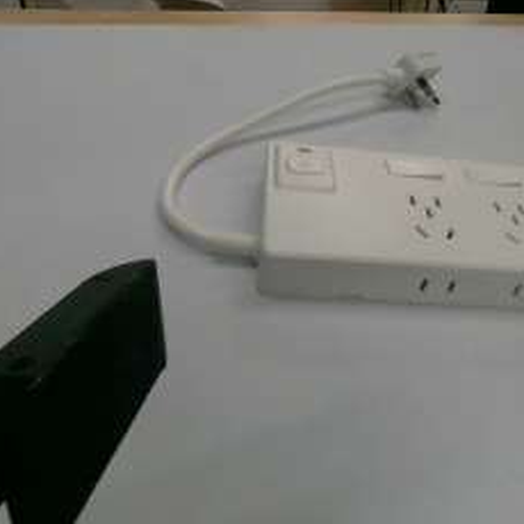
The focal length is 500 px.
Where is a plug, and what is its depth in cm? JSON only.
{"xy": [415, 69], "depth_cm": 34.6}
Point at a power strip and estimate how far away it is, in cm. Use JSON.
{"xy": [395, 228], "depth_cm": 22.1}
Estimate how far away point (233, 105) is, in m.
0.33
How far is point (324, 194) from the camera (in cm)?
23.1
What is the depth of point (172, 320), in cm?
19.8
